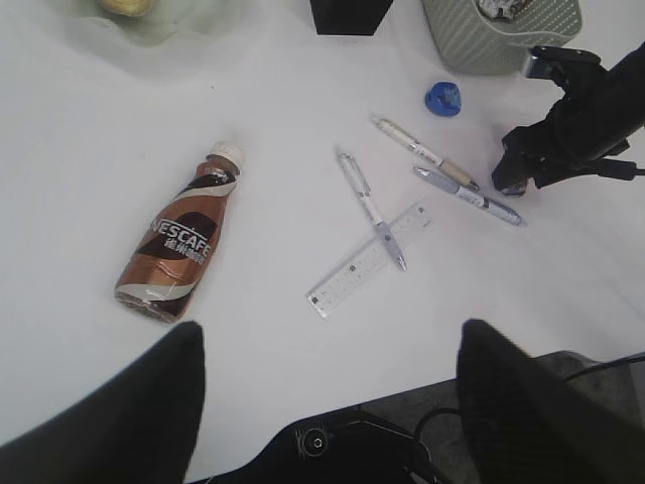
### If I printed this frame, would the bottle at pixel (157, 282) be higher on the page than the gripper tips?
yes

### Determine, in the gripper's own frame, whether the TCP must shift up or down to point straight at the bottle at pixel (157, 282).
down

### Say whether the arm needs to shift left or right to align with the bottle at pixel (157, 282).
left

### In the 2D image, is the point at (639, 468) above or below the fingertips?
below

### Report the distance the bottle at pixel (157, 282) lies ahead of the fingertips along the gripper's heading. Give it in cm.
around 23.9 centimeters

